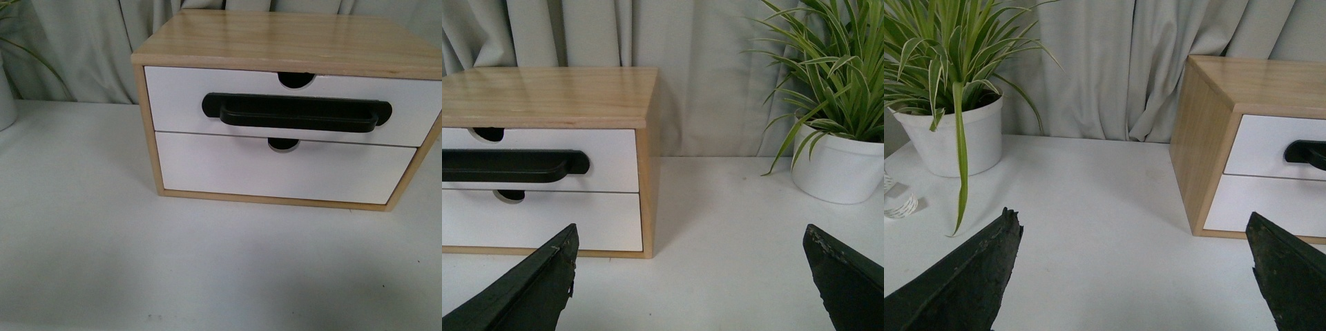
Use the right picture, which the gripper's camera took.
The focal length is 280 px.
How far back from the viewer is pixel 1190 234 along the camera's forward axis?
0.424 m

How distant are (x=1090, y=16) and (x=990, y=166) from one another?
0.344 metres

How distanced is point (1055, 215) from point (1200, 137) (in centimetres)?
25.8

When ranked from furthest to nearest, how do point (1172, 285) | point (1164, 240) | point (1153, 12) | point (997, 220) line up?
point (1153, 12) → point (1164, 240) → point (1172, 285) → point (997, 220)

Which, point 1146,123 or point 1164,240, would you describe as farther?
point 1146,123

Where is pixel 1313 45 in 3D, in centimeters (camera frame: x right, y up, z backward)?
(38.4, 22.9, -50.3)

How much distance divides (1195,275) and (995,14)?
501 millimetres

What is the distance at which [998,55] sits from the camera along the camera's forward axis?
49.0cm

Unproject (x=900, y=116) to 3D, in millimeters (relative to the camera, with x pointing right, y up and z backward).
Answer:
(-319, 82, -426)

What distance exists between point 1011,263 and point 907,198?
47.5cm

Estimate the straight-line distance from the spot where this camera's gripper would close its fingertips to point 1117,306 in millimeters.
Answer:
265

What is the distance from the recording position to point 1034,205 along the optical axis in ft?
1.529

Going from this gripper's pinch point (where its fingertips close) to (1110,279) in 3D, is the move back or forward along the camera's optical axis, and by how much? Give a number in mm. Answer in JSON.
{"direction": "forward", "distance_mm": 252}

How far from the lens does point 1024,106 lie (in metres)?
0.637

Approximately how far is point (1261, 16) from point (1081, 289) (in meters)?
0.539

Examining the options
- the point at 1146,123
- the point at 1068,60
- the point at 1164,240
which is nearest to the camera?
the point at 1164,240

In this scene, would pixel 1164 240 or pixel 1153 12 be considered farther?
pixel 1153 12

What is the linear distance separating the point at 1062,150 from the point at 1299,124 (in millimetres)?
448

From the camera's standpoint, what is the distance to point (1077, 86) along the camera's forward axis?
1.949 feet

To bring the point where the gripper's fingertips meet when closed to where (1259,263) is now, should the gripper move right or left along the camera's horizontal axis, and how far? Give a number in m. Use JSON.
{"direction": "right", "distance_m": 0.042}

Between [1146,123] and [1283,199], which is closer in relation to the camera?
[1283,199]

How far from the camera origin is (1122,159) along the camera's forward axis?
60.7cm

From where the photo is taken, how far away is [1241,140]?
325 millimetres

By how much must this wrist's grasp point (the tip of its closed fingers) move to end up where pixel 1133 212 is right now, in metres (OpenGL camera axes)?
(0.038, -0.055, -0.362)

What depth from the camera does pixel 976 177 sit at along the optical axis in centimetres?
52.0

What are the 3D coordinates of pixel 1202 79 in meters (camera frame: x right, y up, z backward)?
(0.150, 0.139, -0.422)

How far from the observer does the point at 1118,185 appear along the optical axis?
1.730ft
